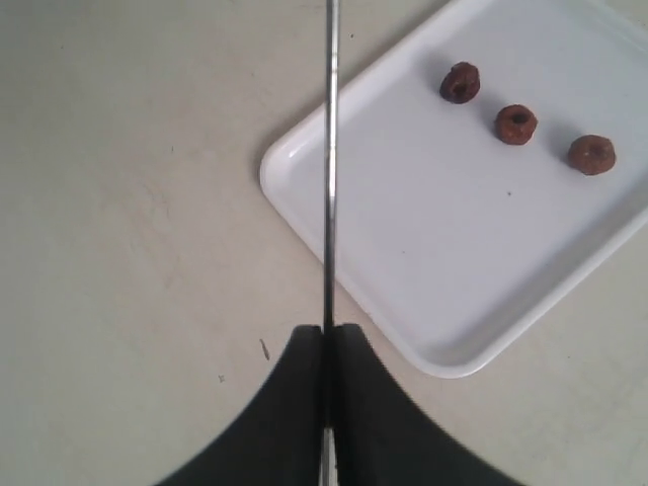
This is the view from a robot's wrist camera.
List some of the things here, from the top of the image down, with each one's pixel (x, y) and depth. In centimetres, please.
dried red berry: [462, 83], 32.9 cm
dried red berry: [515, 125], 31.3 cm
dried red berry: [592, 155], 29.9 cm
white plastic tray: [463, 220], 31.6 cm

